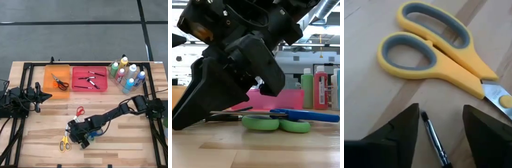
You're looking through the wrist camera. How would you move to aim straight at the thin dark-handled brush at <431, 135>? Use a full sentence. The alignment correction needed for the thin dark-handled brush at <431, 135> in the gripper frame is 0.7 centimeters to the left and 0.9 centimeters down.
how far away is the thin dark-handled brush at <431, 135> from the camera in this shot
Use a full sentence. The thin dark-handled brush at <431, 135> sits 9.7 centimeters from the camera.
